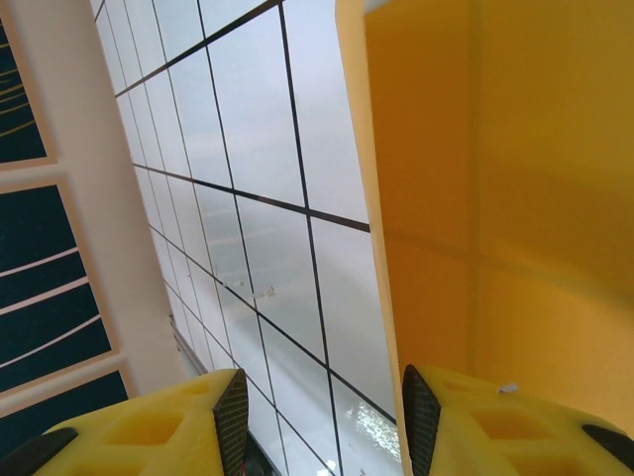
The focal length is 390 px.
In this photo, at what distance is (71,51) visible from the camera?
1.885 ft

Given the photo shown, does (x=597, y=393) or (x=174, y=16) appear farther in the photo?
(x=174, y=16)

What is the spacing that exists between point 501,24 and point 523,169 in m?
0.038

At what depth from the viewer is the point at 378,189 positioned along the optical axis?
0.156 meters

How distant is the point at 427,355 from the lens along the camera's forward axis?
160mm

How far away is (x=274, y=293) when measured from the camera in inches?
10.93

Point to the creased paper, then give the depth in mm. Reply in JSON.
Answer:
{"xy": [515, 178], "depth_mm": 108}

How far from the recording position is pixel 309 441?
30.6 cm

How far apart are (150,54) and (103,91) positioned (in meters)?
0.301

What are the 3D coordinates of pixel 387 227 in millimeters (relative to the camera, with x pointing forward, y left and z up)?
(158, -29, 6)

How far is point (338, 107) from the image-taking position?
16.3 centimetres

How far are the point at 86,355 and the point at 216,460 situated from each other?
739 mm

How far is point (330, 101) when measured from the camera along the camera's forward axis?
16.5 centimetres

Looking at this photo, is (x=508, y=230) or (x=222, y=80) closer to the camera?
(x=508, y=230)

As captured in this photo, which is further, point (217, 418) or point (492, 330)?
point (492, 330)

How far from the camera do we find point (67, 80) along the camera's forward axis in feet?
1.905

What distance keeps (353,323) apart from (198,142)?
20.8 cm

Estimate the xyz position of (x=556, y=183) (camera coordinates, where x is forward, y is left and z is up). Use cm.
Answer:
(9.9, -6.1, 1.5)
